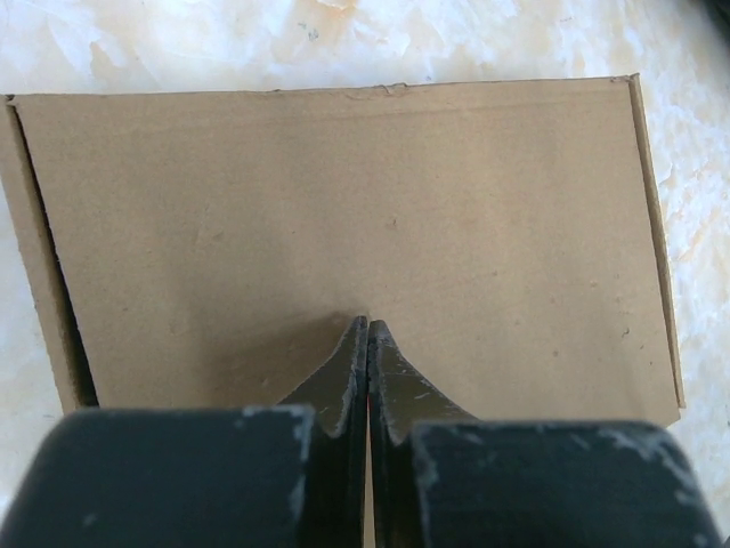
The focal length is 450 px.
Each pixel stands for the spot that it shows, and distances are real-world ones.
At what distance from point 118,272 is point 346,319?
0.073 m

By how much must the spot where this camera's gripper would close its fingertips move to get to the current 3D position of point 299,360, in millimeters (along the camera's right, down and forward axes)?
(-25, 10, 1)

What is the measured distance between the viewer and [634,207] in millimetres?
222

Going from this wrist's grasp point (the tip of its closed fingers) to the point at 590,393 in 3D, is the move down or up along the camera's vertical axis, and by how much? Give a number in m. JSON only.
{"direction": "down", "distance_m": 0.036}

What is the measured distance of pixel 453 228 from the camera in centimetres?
17.7

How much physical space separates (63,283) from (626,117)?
0.818ft

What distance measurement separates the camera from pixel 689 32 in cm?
36.1

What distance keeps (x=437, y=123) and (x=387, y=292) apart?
0.070 metres

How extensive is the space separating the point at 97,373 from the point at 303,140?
96mm

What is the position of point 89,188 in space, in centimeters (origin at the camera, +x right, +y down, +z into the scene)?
(-8.0, -2.4, 12.6)

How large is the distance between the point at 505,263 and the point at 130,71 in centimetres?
16.9

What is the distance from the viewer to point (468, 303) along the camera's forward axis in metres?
0.179

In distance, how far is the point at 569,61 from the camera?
0.293 m

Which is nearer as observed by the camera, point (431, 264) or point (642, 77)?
point (431, 264)

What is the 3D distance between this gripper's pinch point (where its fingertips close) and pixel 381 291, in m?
0.019

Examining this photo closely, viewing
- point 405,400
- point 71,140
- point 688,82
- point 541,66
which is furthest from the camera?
point 688,82

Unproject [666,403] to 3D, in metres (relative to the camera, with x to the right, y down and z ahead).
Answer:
(0.155, 0.067, 0.231)

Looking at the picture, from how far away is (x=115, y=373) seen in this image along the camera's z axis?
0.127 m

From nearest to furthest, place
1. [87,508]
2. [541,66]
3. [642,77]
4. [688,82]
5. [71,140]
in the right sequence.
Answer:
[87,508] → [71,140] → [541,66] → [642,77] → [688,82]

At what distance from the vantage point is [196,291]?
137mm

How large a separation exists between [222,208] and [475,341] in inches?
4.26

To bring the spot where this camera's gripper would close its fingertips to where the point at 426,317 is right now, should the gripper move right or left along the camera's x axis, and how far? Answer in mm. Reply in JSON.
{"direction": "right", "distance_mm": 20}

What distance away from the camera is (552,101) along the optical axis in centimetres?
20.0

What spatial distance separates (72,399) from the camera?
12.6cm

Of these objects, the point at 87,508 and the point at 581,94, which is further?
the point at 581,94

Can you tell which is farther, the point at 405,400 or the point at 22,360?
the point at 22,360

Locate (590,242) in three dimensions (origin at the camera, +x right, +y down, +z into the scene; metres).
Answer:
(0.103, -0.015, 0.208)
